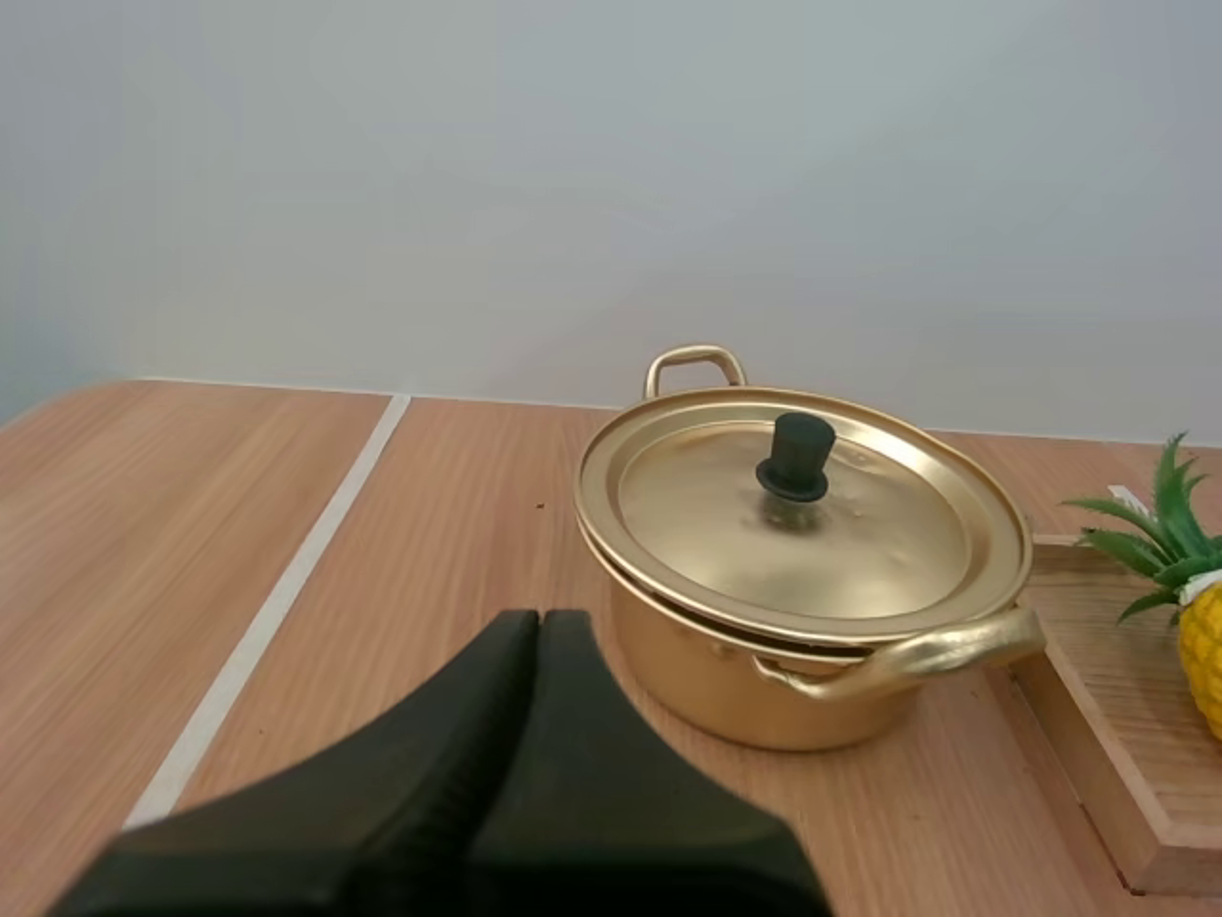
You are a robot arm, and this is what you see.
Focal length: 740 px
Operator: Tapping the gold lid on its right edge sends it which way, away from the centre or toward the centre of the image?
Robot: toward the centre
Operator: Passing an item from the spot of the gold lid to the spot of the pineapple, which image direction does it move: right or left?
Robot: right
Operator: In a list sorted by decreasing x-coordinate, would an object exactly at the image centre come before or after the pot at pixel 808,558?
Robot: after
